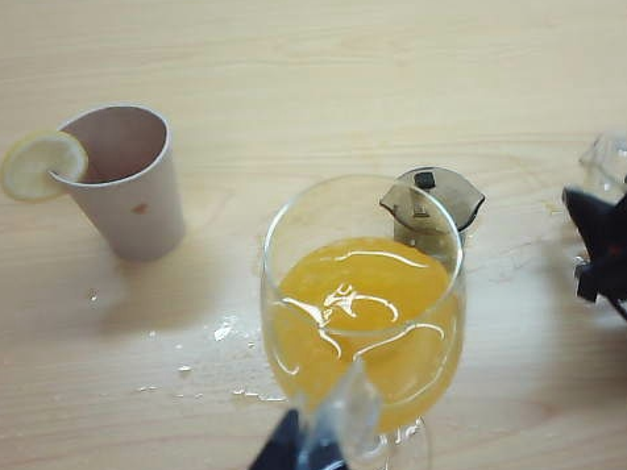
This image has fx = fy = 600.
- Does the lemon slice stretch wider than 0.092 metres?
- Nope.
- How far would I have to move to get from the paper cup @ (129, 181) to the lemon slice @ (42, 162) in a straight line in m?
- Roughly 0.052 metres.
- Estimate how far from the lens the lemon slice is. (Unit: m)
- Roughly 0.359 metres.
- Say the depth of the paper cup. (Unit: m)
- Roughly 0.360 metres.
